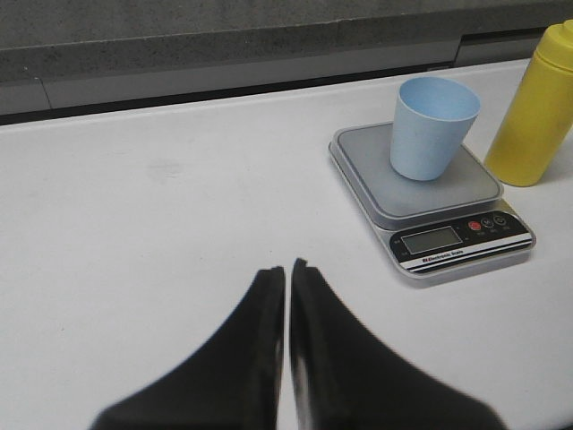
[request] Can you estimate how wide the cup at pixel (436,107) actually is, in millimetres? No need to be exact.
[reply] 65
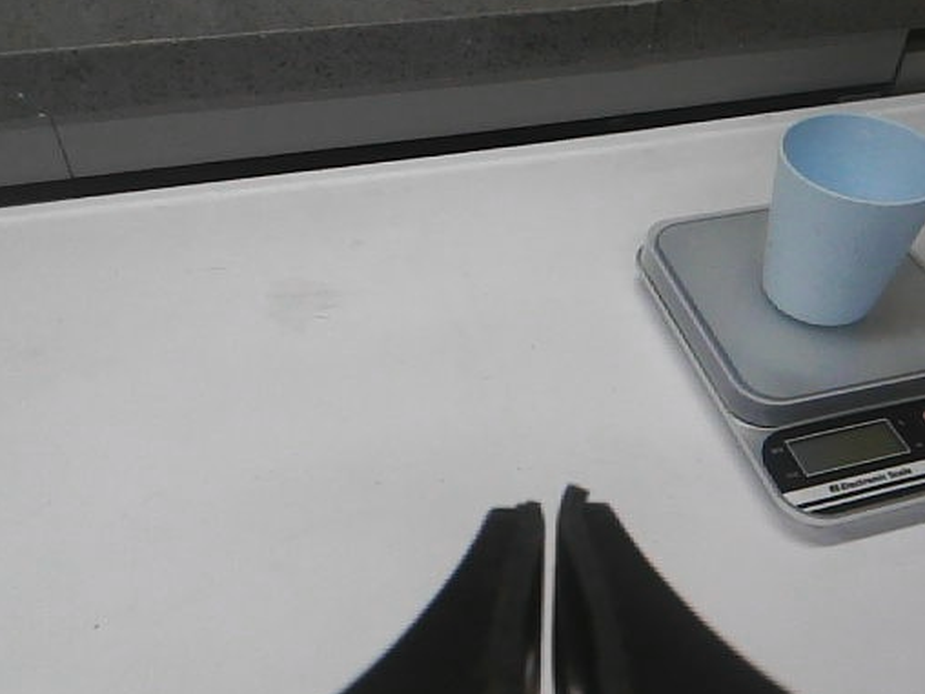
[request] Can you estimate how wide the blue cup at pixel (860,183) actually is, in millimetres? No need to be exact.
[reply] 64
